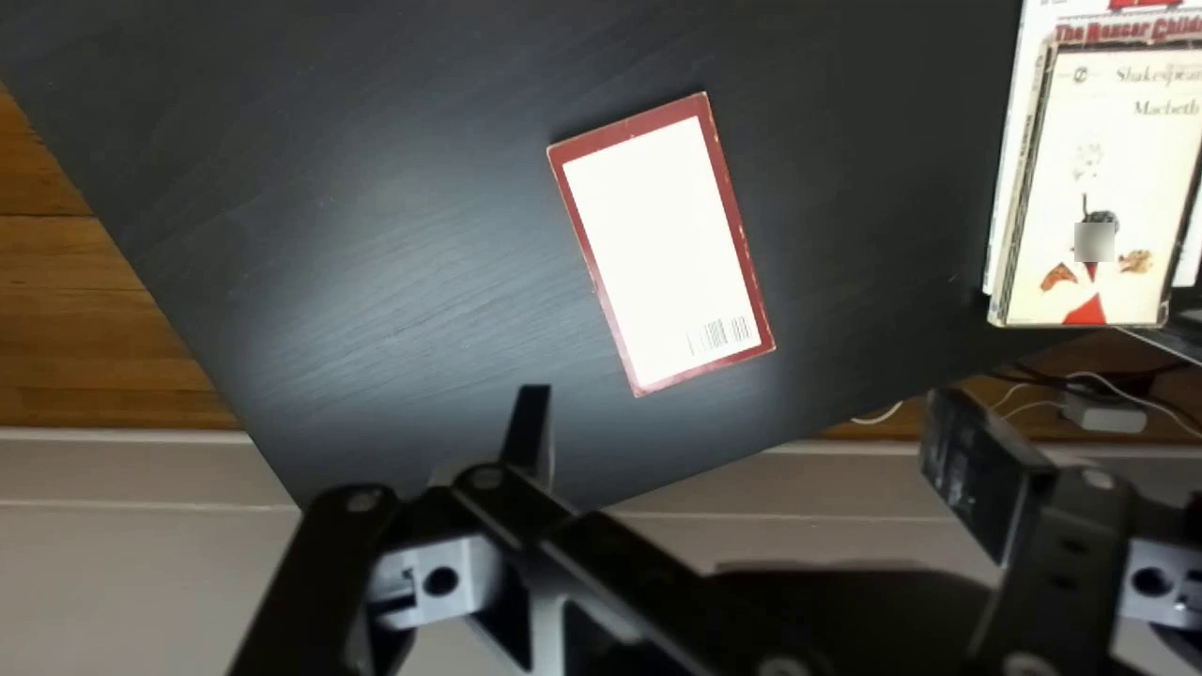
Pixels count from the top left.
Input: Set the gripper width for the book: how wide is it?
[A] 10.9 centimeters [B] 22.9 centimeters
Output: [A]
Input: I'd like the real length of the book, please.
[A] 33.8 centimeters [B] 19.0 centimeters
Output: [B]
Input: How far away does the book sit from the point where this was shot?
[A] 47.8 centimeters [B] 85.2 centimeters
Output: [A]
